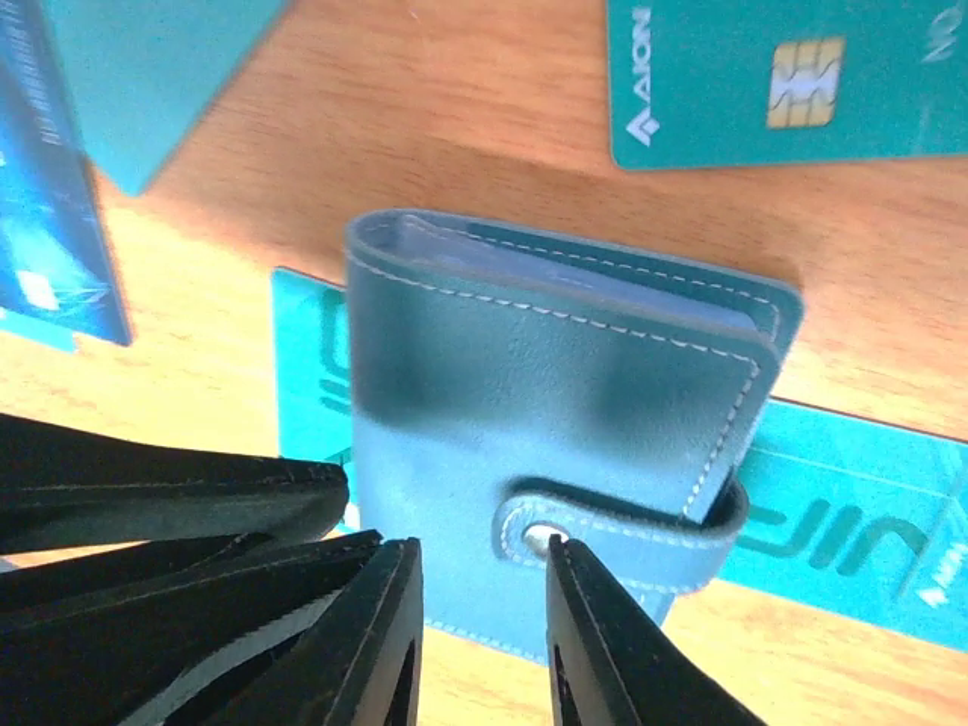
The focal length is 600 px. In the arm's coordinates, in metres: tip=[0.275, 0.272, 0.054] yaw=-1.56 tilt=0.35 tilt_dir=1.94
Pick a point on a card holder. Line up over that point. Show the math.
Card holder: pixel (555, 384)
Where the gripper would land: (522, 476)
Offset right in the image: about 0.004 m
Offset up in the image: about 0.022 m
Image right, in the arm's axes = (cos(yaw), sin(yaw)) = (cos(-1.56), sin(-1.56)) = (0.011, -1.000)
Image up, in the arm's axes = (-sin(yaw), cos(yaw)) = (1.000, 0.011)
Move = offset right * image right + offset up * image up = 0.004 * (0.011, -1.000) + 0.022 * (1.000, 0.011) = (0.022, -0.004) m
Goal = tip + move = (0.275, 0.272) + (0.022, -0.004) = (0.297, 0.268) m
Length of the move = sqrt(0.022^2 + (-0.004)^2) = 0.022 m
Lined up before moving (within 0.02 m)? 0.022 >= 0.02, so no
